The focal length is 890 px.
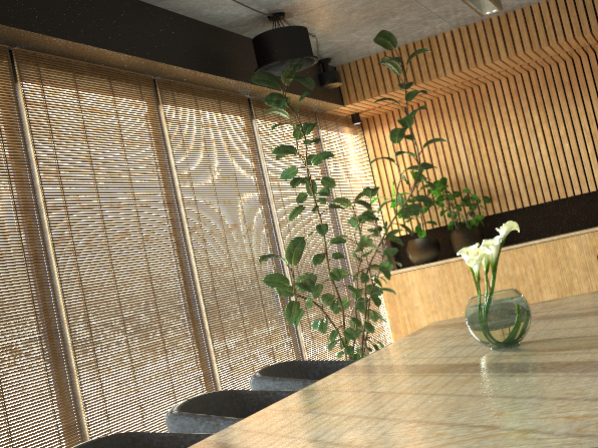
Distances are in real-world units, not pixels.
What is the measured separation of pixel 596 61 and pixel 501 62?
1.29m

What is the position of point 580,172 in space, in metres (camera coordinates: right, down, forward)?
(3.00, -0.54, 9.37)

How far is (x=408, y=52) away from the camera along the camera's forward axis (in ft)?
29.5

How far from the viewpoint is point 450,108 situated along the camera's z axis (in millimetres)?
9920

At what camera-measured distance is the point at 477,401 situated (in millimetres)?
2806

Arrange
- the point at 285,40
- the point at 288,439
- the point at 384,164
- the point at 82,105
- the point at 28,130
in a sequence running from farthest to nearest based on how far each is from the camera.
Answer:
the point at 384,164 > the point at 285,40 > the point at 82,105 > the point at 28,130 > the point at 288,439

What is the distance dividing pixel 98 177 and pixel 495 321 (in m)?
2.82

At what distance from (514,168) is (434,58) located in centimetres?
180

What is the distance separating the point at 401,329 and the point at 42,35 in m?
5.70

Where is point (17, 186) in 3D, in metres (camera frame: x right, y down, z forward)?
(-1.54, -0.20, 4.92)

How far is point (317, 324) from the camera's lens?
7762 mm

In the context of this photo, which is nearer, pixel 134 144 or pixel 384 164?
pixel 134 144

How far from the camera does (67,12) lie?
5.27m

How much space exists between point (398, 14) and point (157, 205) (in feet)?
9.89

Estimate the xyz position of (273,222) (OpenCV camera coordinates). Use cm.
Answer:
(-22, -1, 768)

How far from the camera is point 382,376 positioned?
391 centimetres

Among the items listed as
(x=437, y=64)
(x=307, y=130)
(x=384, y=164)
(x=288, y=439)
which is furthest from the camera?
(x=384, y=164)

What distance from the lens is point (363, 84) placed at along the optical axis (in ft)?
30.0

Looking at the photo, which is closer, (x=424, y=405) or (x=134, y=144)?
(x=424, y=405)

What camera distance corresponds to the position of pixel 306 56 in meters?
6.80

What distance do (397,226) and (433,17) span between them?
113 inches

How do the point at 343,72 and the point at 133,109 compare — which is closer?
the point at 133,109

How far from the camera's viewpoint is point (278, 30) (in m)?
6.79
